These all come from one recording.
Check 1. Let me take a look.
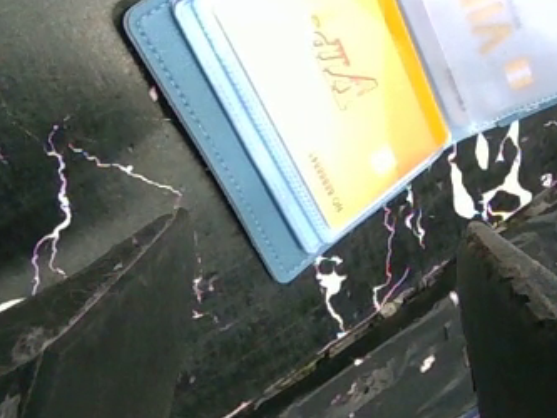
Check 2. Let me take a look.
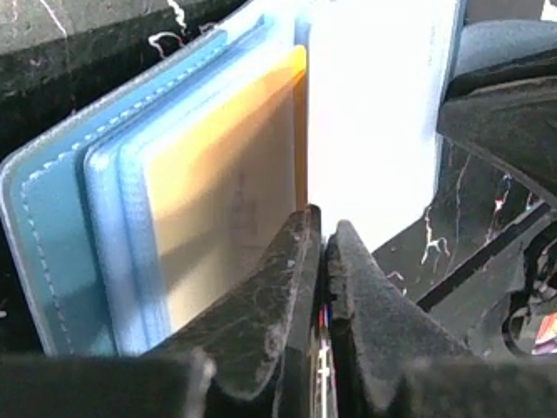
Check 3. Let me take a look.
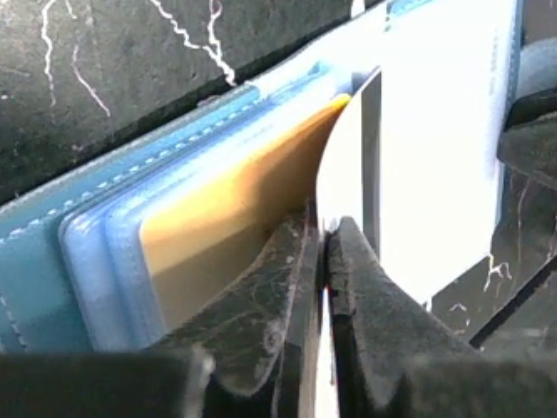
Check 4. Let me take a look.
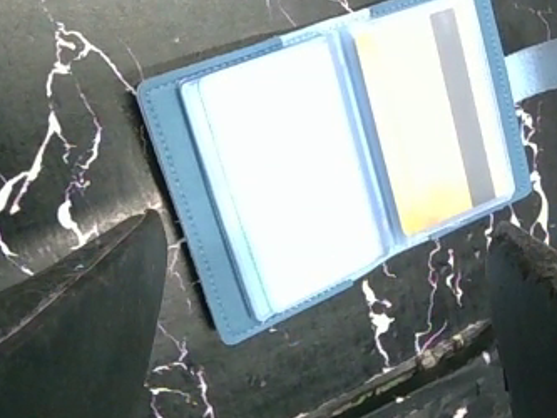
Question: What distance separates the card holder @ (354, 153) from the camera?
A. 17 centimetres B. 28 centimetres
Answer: B

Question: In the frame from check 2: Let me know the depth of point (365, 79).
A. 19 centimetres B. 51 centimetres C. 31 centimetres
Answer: A

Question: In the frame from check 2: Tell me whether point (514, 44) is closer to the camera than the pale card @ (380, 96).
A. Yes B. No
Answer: B

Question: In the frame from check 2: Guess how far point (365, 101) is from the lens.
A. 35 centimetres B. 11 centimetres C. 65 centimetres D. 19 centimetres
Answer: D

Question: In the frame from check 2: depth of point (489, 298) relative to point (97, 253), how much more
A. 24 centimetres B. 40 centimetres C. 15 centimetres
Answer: A

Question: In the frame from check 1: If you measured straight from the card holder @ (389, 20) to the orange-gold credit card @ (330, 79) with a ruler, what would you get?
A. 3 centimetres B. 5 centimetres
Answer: A

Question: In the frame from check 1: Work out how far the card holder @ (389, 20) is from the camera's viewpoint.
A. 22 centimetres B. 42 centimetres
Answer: A

